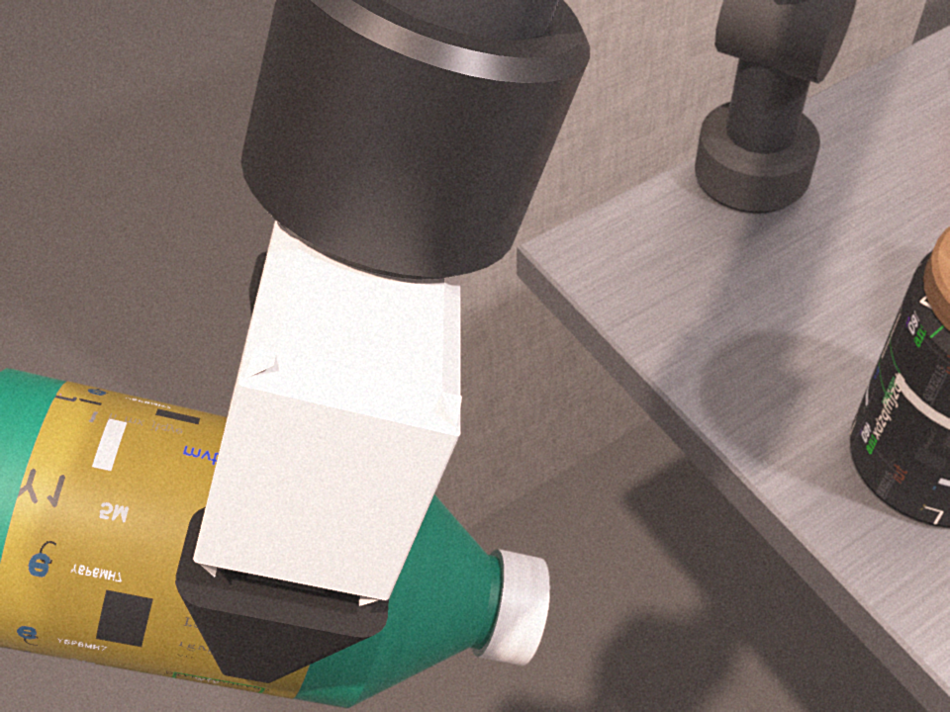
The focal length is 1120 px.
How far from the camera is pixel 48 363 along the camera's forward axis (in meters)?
1.65

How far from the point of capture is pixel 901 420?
0.49 meters

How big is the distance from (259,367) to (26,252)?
1.75 meters

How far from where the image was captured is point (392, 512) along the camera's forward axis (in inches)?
7.95

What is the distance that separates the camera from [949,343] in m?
0.44

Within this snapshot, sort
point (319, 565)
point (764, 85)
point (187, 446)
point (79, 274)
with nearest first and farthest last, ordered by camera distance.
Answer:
point (319, 565) < point (187, 446) < point (764, 85) < point (79, 274)

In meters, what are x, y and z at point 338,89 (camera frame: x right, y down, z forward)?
(-0.023, -0.045, 0.188)

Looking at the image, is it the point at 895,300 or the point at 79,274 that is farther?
the point at 79,274

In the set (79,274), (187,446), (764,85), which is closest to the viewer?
(187,446)

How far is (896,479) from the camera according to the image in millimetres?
512

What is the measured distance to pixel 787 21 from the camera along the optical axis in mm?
562

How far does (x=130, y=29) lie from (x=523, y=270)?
174.8cm

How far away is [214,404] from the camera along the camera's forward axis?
1.59m

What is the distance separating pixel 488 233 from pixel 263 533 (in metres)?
0.07

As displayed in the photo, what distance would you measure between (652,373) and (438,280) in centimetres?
38.3

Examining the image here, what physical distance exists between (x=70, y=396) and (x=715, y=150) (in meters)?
0.45

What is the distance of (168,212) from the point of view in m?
1.84

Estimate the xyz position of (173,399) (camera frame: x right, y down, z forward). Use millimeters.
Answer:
(-431, 62, 1602)

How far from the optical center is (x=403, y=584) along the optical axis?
0.28m

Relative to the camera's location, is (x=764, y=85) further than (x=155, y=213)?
No

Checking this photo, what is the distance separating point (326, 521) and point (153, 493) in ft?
0.25

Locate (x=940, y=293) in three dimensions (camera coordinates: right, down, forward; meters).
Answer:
(0.183, -0.025, 0.440)
